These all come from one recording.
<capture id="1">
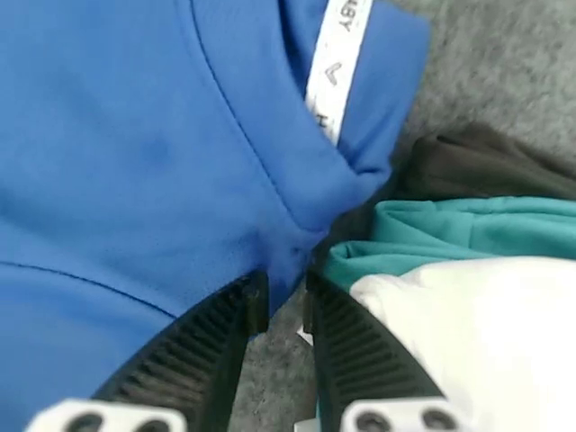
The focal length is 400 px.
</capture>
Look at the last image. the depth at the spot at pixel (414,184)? 0.130 meters
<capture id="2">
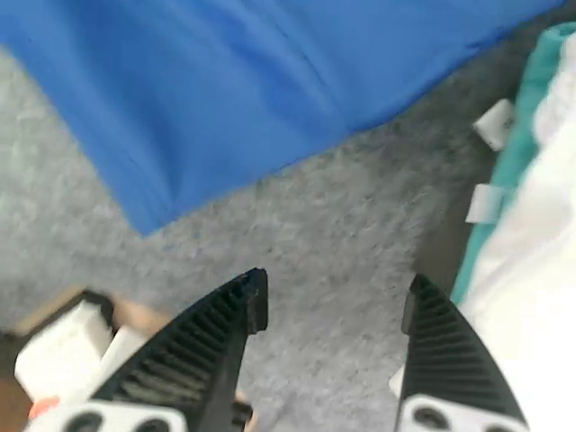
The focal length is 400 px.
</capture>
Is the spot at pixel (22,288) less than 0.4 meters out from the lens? yes
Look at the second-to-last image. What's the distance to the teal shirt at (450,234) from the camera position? 0.121 meters
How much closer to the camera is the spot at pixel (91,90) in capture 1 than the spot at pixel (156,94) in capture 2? 0.040 meters
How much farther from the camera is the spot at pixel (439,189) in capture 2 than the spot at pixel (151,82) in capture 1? 0.049 meters
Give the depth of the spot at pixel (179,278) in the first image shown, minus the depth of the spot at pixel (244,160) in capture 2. -0.039 meters
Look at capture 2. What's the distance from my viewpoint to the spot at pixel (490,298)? 0.127 meters
